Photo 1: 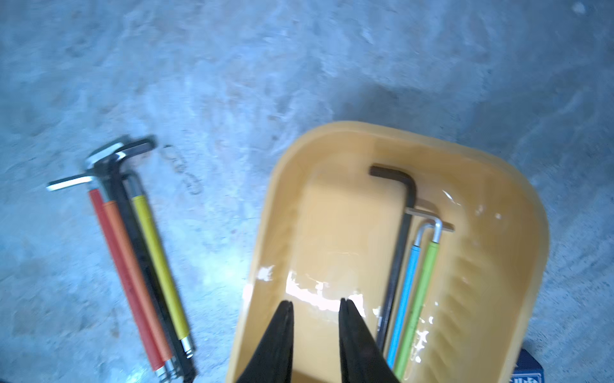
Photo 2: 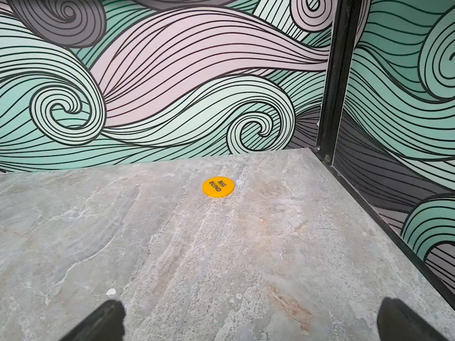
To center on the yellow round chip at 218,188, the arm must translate left.
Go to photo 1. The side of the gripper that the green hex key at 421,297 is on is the right.
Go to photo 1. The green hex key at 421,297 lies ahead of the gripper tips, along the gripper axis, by 2.5 inches.
